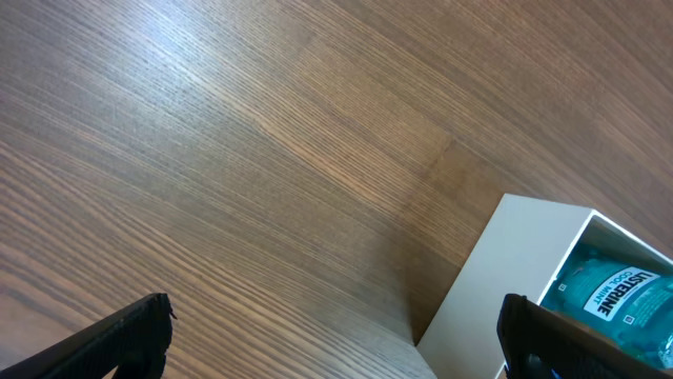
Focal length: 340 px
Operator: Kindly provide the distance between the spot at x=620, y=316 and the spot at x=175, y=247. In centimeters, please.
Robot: 36.7 cm.
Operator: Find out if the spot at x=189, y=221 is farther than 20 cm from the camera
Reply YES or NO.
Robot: YES.
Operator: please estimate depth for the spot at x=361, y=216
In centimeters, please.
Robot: 32.6 cm.
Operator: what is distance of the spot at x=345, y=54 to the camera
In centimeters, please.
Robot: 31.1 cm.
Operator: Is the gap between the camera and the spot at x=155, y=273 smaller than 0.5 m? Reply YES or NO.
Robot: YES.
